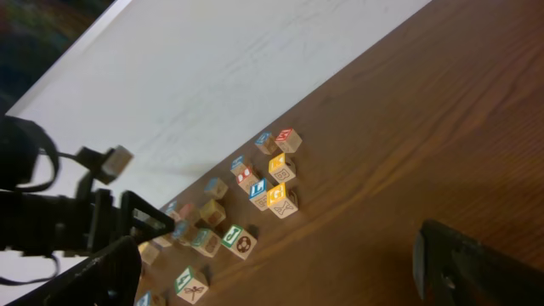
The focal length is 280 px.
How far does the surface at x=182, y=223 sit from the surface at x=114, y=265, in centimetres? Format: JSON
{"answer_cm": 41.7}
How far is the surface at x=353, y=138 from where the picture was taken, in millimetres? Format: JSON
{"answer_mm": 393}
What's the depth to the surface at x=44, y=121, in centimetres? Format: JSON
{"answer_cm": 57.0}
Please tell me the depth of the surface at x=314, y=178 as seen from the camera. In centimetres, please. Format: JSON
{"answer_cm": 38.5}
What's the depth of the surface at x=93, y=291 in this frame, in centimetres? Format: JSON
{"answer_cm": 7.3}
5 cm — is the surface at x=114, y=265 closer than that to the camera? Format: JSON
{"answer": false}
